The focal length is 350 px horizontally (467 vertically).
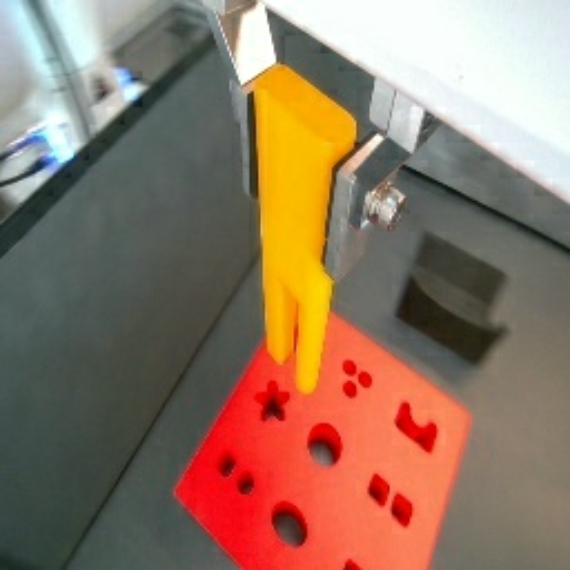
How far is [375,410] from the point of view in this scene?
15.09 inches

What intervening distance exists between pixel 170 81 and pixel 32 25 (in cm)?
17.7

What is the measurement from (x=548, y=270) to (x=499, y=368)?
171 mm

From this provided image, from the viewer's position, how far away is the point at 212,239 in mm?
483

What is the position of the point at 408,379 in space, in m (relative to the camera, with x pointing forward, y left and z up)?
(0.399, -0.149, -0.079)

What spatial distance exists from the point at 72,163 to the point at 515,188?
0.641 m

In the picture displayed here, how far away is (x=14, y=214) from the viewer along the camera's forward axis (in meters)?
0.368

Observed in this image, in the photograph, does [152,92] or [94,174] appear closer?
[94,174]

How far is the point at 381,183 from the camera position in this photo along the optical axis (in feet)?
0.341

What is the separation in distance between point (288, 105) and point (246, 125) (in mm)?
20

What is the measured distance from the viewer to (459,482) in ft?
1.306

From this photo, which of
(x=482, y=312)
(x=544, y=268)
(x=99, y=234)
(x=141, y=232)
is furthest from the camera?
(x=544, y=268)

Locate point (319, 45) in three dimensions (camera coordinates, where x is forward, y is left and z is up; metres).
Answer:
(0.628, -0.075, 0.329)

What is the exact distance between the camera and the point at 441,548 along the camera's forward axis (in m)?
0.369

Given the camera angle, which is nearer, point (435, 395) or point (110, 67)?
point (435, 395)

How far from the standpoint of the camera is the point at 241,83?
12.0 centimetres

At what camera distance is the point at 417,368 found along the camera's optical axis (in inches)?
18.07

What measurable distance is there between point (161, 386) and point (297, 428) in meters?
0.176

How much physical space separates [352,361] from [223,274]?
7.91 inches

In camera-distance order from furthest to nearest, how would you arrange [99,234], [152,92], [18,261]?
[152,92]
[99,234]
[18,261]

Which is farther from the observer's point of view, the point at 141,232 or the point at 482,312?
the point at 482,312

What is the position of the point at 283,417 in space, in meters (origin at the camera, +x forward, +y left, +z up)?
(0.388, -0.006, -0.109)

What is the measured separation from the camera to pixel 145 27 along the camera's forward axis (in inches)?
35.02
